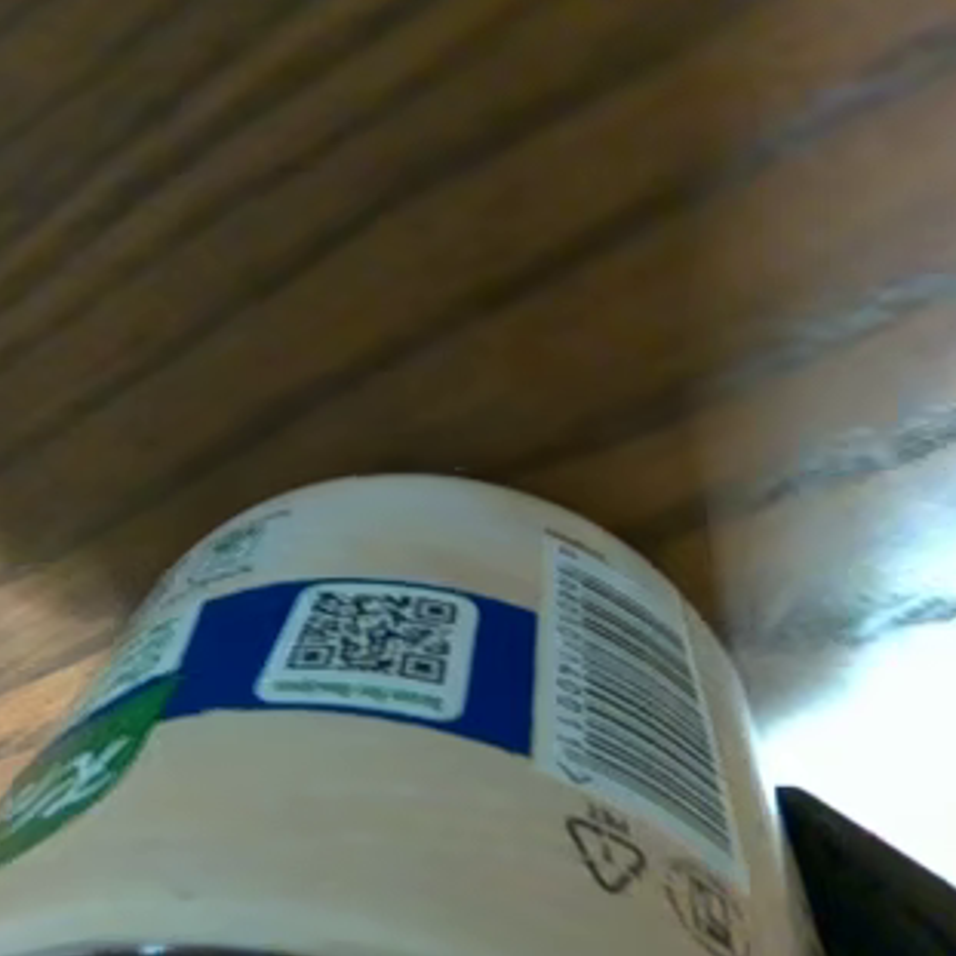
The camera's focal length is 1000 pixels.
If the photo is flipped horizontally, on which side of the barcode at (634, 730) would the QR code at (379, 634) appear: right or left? right
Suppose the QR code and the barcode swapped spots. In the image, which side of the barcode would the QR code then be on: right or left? right
